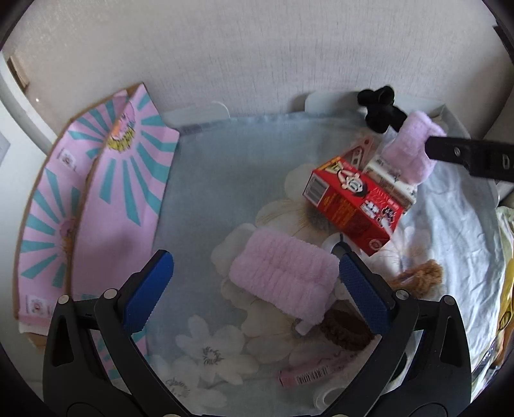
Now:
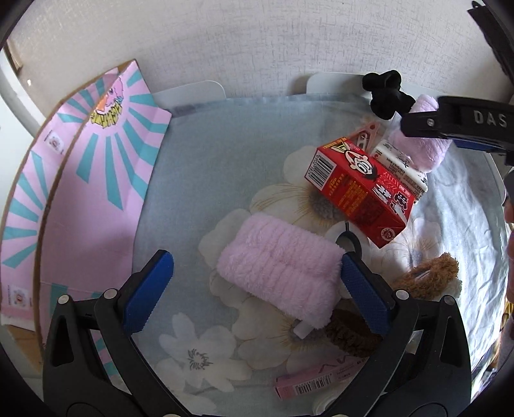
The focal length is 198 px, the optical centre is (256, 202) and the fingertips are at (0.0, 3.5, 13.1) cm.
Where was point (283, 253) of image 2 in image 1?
[280, 260]
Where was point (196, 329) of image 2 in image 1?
[210, 329]
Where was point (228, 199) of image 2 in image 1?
[235, 214]
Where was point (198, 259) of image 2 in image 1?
[210, 268]
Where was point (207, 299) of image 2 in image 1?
[219, 302]
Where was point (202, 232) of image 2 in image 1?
[213, 244]
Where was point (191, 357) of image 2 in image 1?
[205, 354]
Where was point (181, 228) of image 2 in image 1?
[194, 241]
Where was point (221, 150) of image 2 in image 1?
[227, 169]
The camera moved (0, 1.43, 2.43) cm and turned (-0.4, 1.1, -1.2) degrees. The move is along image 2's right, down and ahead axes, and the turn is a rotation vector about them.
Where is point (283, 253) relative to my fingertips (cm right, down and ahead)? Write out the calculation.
In image 1: (280, 260)
Lens distortion: small
With the camera's turn undone = (280, 260) rotated by (0.4, -1.1, 1.2) degrees = (275, 259)
Shift in x = 275 − 283 = -8 px, too small to triangulate
Depth by eye ≈ 12.9 cm
Right of the camera = (x − centre x) × depth ÷ focal length = (283 − 256) × 12.9 ÷ 198 = 1.8 cm
Down from the camera = (y − centre y) × depth ÷ focal length = (253 − 202) × 12.9 ÷ 198 = 3.3 cm
From the fingertips = (right, down, depth) − fingertips = (1.8, 3.3, 12.9) − (0.0, 3.5, 13.1) = (1.8, -0.2, -0.2) cm
Between the fingers? yes
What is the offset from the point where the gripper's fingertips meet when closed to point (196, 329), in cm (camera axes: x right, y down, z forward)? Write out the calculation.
In image 1: (210, 329)
Lens distortion: too large to triangulate
Depth by eye ≈ 14.9 cm
Right of the camera ≈ -5.5 cm
Down from the camera ≈ 11.8 cm
From the fingertips = (right, down, depth) − fingertips = (-5.5, 11.8, 14.9) − (0.0, 3.5, 13.1) = (-5.5, 8.3, 1.8) cm
Between the fingers? no
